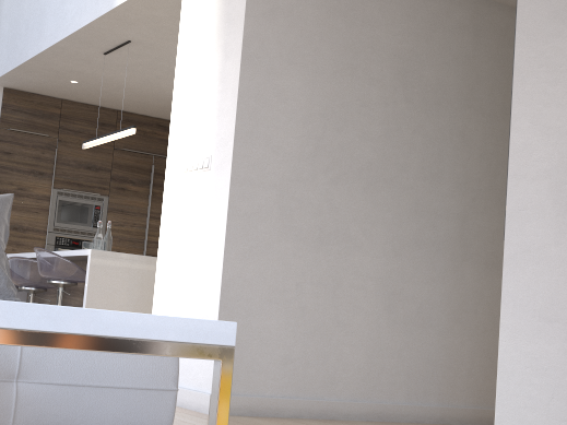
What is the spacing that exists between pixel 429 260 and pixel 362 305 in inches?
21.1

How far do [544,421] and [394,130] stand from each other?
6.58ft

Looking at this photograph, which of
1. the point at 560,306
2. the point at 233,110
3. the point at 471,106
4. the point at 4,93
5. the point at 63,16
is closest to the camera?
the point at 560,306

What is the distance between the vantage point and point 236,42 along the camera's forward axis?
4.98 meters

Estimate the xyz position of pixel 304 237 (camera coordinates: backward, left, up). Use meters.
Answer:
(-5.08, -0.11, -0.13)

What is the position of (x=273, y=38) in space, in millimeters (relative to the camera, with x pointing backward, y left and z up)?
(-5037, 53, 901)

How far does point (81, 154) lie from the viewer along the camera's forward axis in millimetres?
9492

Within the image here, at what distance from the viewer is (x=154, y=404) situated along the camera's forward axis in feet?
9.28

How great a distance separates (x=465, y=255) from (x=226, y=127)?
1667 millimetres

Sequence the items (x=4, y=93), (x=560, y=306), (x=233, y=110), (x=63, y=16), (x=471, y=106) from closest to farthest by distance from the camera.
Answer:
(x=560, y=306) < (x=233, y=110) < (x=471, y=106) < (x=63, y=16) < (x=4, y=93)

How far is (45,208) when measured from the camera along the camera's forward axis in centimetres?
925

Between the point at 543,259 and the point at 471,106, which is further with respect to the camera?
the point at 471,106

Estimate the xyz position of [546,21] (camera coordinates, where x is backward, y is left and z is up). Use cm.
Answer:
(-418, -110, 80)

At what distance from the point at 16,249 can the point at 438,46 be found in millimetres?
5011

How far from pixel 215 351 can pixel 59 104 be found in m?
8.46

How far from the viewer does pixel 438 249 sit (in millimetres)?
5574

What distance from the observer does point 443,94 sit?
5.66m

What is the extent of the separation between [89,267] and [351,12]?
2.38 metres

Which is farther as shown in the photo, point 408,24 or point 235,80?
point 408,24

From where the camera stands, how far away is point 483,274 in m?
5.75

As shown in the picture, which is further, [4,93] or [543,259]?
[4,93]

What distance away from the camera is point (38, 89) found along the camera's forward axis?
29.8ft

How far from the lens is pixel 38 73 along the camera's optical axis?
8.47 meters
